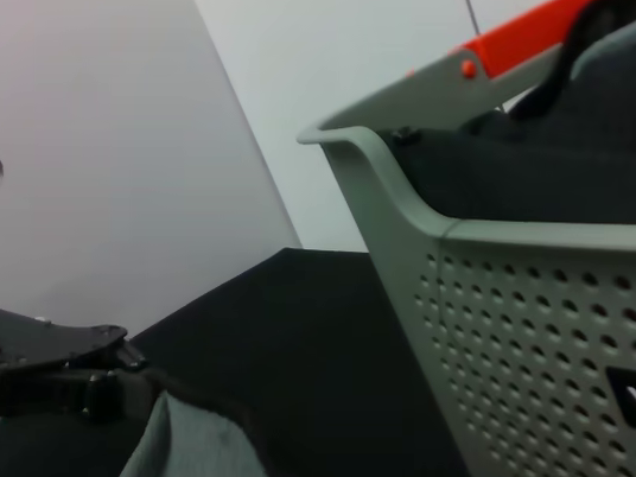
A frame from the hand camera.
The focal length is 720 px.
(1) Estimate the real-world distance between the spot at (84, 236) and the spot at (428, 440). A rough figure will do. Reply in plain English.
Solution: Between the spot at (84, 236) and the spot at (428, 440), the distance is 47cm.
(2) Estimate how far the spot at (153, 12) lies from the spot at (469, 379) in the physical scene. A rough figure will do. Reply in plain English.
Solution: As the crow flies, the spot at (469, 379) to the spot at (153, 12) is 63cm.
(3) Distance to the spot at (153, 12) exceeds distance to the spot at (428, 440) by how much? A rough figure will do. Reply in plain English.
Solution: The difference in camera distance, the spot at (153, 12) minus the spot at (428, 440), is 34cm.
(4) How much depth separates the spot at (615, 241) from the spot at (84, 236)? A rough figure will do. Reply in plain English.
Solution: The depth of the spot at (84, 236) minus the depth of the spot at (615, 241) comes out to 59cm.
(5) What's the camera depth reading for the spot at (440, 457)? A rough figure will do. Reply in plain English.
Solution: From the look of it, the spot at (440, 457) is 44cm from the camera.
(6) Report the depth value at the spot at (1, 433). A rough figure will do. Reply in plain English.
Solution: Relative to the camera, the spot at (1, 433) sits at a depth of 73cm.
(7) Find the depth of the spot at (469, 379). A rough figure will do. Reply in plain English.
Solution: From the viewpoint of this photo, the spot at (469, 379) is 30cm away.
